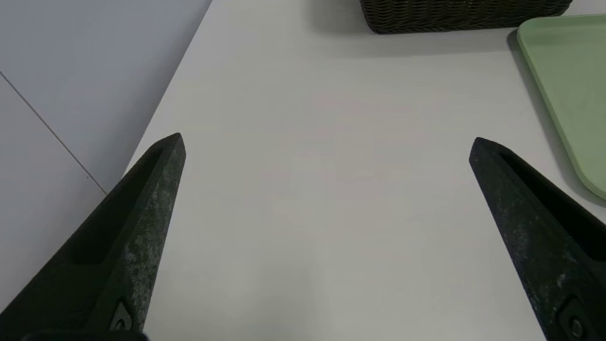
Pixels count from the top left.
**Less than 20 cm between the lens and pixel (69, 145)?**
no

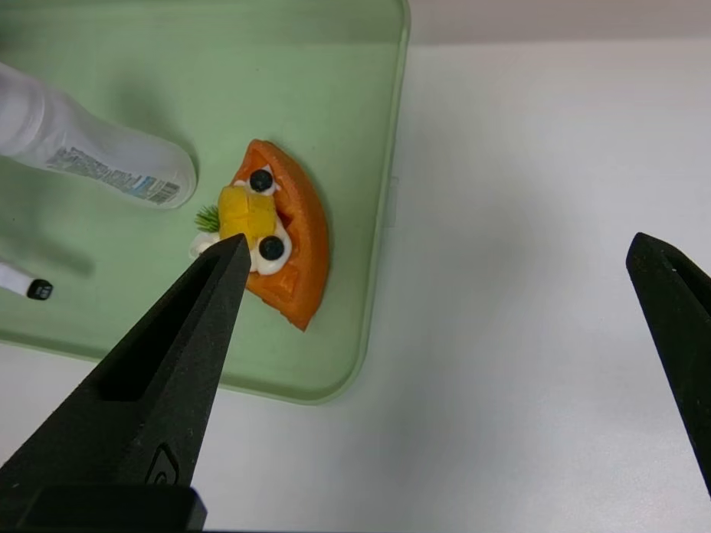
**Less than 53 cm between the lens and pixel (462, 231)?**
yes

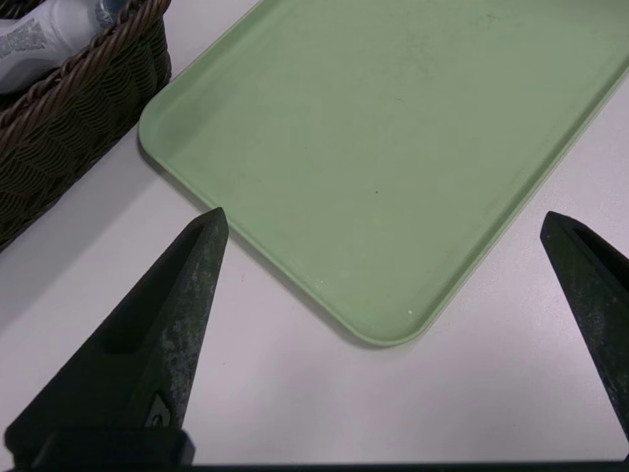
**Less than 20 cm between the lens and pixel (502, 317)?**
no

